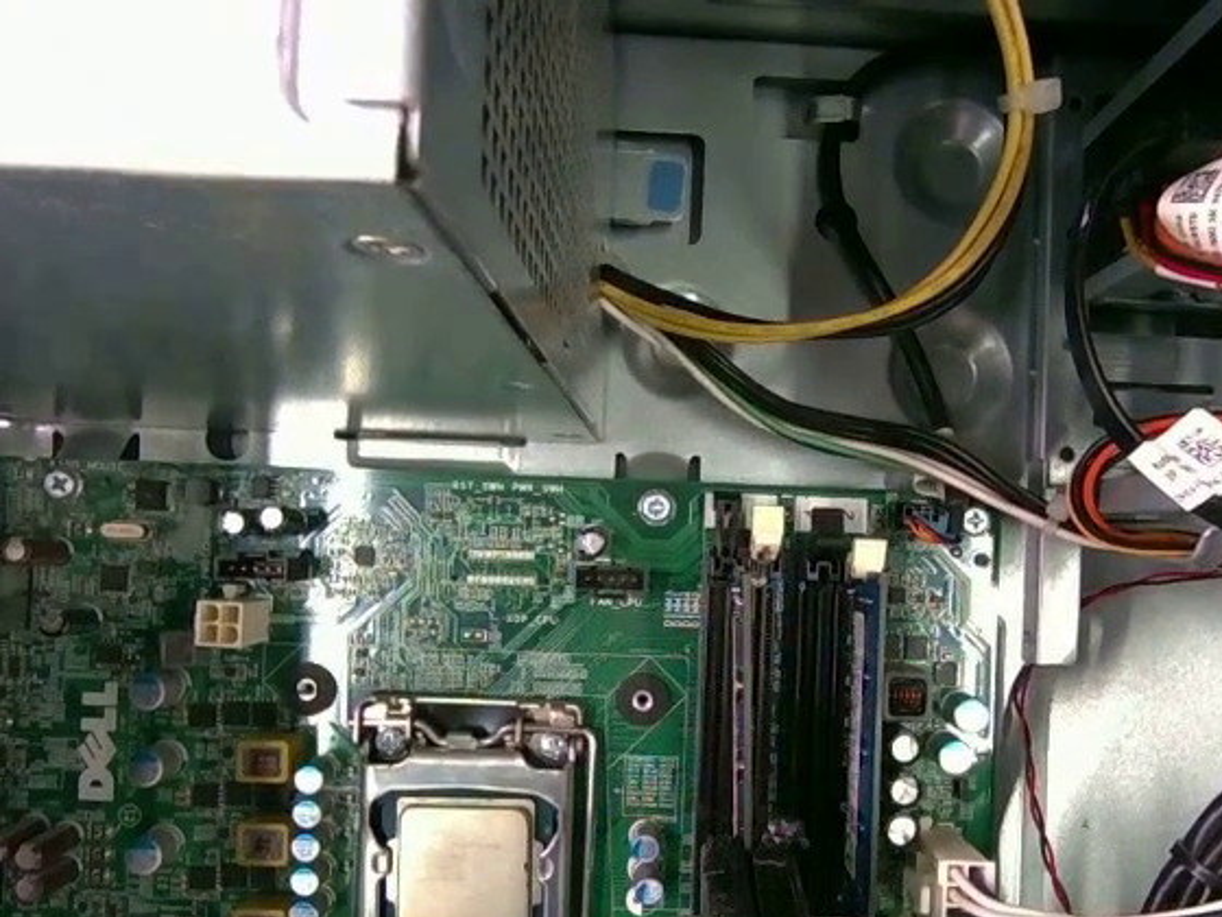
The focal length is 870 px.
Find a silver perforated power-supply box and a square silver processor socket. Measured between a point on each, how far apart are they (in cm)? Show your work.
Silver perforated power-supply box: at (221, 263), depth ≈ 7.3 cm
Square silver processor socket: at (463, 863), depth ≈ 18.8 cm
Gap across the image ≈ 9.5 cm
Depth gap = 18.8 - 7.3 = 11.5 cm
Straight-line distance = sqrt(gap across the image^2 + depth gap^2) = sqrt(9.5^2 + 11.5^2) = 14.9 cm
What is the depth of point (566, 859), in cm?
19.0
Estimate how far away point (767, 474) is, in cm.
20.6
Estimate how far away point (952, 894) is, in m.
0.17
